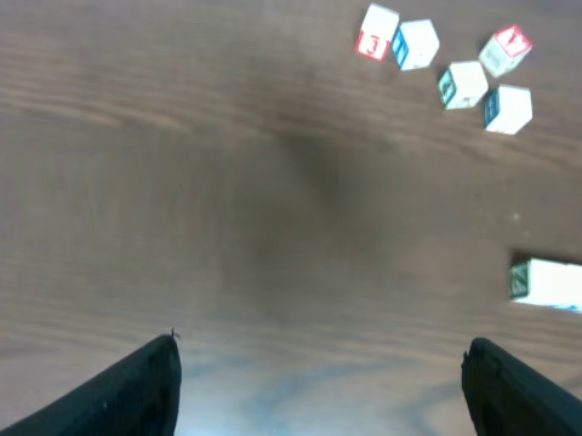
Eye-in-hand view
viewer distance to point 73,139 - 33.1 centimetres
viewer distance to point 462,173 - 34.1 centimetres
viewer distance to point 0,67 - 34.9 centimetres
viewer distance to point 76,73 - 35.1 centimetres
viewer distance to point 97,189 - 31.9 centimetres
